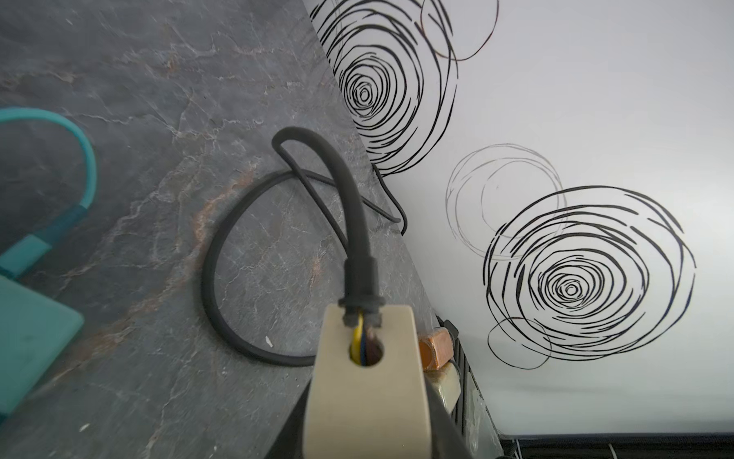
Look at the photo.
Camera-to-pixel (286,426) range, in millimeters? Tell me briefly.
Estimated at 69 millimeters.
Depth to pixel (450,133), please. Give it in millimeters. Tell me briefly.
485 millimeters or so.
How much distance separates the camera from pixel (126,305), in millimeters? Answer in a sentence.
It's 140 millimeters away.
